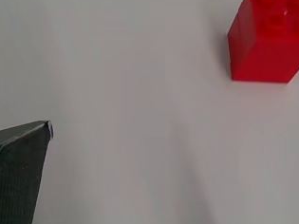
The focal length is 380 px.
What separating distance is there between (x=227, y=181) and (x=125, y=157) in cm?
4.5

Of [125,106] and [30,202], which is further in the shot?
[125,106]

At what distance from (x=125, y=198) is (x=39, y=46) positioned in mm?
89

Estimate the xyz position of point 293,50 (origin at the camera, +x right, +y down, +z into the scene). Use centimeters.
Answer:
(6.6, -2.8, 16.9)

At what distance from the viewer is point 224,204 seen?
157mm

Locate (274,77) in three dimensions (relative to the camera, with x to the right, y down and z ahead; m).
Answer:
(0.063, -0.017, 0.187)

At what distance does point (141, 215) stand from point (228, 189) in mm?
39

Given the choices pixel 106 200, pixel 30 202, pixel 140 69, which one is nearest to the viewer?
pixel 30 202

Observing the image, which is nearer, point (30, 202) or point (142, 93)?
point (30, 202)

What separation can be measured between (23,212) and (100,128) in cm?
9.0

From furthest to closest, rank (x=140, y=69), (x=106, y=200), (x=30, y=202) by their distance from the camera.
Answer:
(x=140, y=69), (x=106, y=200), (x=30, y=202)

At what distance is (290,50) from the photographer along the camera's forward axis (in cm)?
16.9

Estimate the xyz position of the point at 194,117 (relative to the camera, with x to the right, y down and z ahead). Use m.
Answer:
(0.021, 0.003, 0.178)

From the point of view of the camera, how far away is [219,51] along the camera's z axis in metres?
0.199

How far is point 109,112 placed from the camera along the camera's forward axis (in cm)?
17.5

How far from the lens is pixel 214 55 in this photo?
198 millimetres

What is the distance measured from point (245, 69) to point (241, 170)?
50 mm

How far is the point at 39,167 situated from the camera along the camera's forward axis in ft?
0.309

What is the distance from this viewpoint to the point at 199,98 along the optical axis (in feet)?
0.602

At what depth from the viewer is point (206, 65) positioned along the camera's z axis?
194 mm

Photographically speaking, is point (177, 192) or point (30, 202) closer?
point (30, 202)

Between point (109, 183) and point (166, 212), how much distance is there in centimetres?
2.6

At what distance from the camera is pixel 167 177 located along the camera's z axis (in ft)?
0.531
